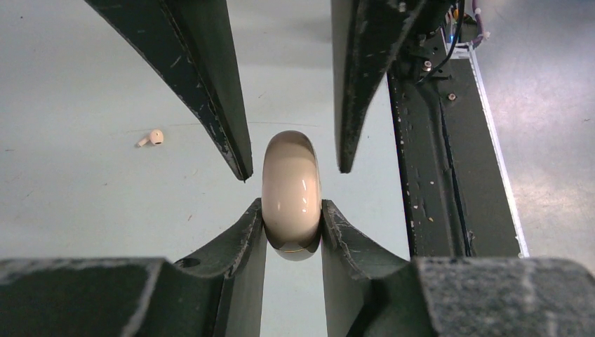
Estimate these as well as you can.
1. What's the off-white capsule-shaped charging case at <292, 199>'s width (m)? Round it. Tell me briefly.
It measures about 0.02 m.
2. What's your best estimate of how long the off-white capsule-shaped charging case at <292, 199> is (m)? Round it. Tell me briefly.
0.05 m end to end.
